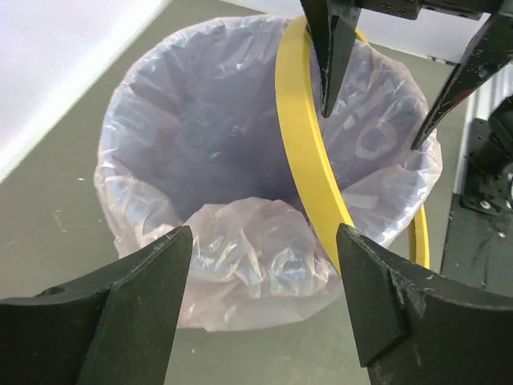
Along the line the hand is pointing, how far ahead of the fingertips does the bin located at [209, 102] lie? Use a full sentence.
Depth-wise, along the approach, the bin lies in front of the fingers by 19.4 cm.

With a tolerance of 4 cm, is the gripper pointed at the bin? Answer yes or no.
no

